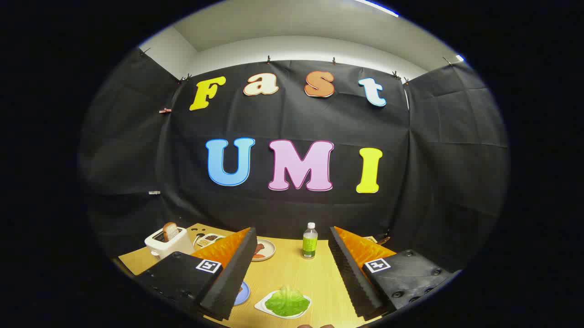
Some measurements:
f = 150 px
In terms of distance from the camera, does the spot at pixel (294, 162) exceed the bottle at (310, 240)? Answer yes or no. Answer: yes
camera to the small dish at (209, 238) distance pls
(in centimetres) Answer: approximately 64.8 centimetres
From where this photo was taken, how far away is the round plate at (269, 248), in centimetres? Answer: approximately 64.5 centimetres
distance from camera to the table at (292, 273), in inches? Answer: approximately 18.0 inches
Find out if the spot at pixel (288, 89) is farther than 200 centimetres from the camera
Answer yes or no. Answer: no
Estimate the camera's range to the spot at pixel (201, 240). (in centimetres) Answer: approximately 60.5 centimetres
